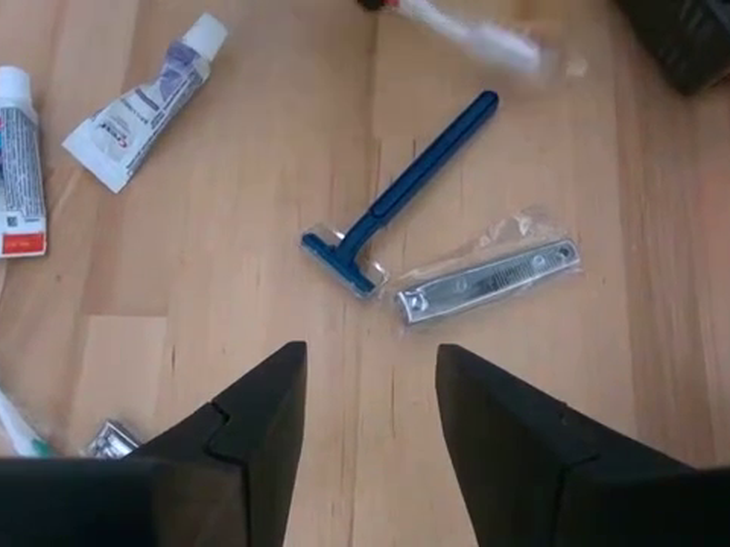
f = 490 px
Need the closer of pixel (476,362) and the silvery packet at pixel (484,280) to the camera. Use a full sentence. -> Comparing how far pixel (476,362) and the silvery packet at pixel (484,280) are from the camera, the nearer is pixel (476,362).
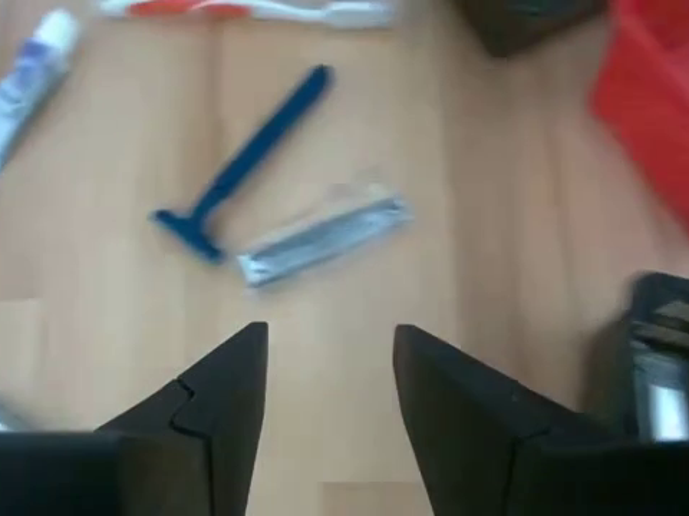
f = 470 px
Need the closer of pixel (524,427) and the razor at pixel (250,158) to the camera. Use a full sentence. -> Comparing how far pixel (524,427) and the razor at pixel (250,158) are from the camera, the nearer is pixel (524,427).
